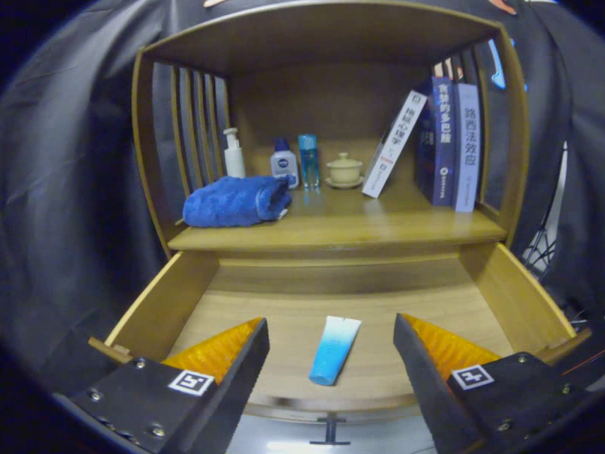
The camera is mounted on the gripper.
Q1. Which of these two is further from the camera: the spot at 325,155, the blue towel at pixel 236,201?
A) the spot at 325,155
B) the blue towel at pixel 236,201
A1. A

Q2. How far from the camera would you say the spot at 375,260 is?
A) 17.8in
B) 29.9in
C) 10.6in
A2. A

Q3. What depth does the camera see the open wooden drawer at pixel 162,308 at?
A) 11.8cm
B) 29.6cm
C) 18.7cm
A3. B

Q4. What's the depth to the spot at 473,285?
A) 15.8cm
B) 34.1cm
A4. B

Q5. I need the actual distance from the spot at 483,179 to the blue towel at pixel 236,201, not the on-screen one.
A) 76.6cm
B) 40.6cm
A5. B

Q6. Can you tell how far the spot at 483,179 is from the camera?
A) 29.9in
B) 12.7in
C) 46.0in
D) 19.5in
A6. B

